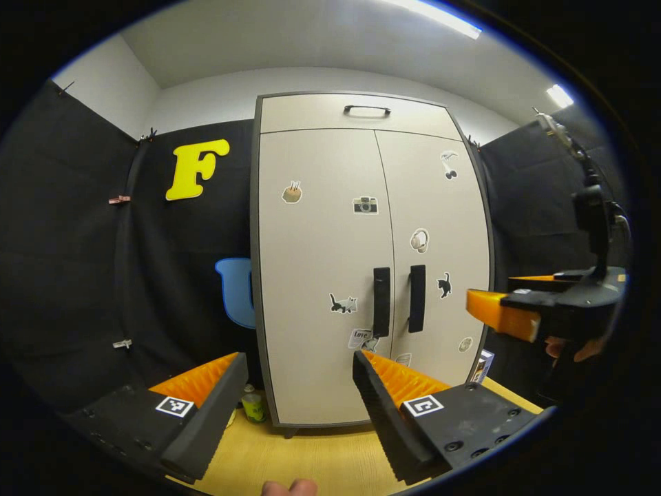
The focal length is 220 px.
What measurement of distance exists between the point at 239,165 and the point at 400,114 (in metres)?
0.65

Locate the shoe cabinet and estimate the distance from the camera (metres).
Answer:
(372, 262), 0.418 metres

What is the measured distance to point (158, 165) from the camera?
0.71 metres

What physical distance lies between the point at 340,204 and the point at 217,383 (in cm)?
38.7

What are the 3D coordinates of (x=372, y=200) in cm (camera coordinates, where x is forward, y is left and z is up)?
(42.7, -8.5, 10.6)

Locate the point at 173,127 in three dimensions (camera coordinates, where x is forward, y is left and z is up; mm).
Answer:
(764, 776, 738)

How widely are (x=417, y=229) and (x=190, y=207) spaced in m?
0.80

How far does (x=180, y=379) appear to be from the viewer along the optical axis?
78 mm

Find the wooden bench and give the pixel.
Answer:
(299,455)

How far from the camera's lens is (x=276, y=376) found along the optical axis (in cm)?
38.5

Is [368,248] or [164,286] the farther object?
[164,286]

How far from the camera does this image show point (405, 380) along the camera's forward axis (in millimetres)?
94

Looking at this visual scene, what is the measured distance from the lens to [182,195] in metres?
0.73

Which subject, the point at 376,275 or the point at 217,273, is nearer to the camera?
the point at 376,275

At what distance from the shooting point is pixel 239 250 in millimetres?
754

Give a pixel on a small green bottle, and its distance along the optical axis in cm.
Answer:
[253,406], 46.3 cm

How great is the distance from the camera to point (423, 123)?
458 millimetres

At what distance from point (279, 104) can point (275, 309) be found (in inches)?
21.23

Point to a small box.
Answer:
[483, 365]

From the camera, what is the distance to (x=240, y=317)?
730mm
